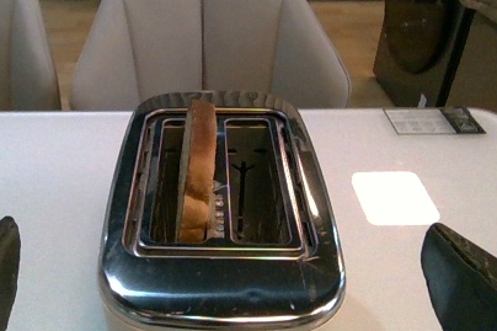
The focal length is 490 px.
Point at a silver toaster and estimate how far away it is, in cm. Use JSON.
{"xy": [222, 313], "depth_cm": 25.8}
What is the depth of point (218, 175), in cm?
35.5
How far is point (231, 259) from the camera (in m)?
0.286
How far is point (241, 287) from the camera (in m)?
0.268
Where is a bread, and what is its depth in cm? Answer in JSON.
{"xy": [197, 159], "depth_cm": 31.8}
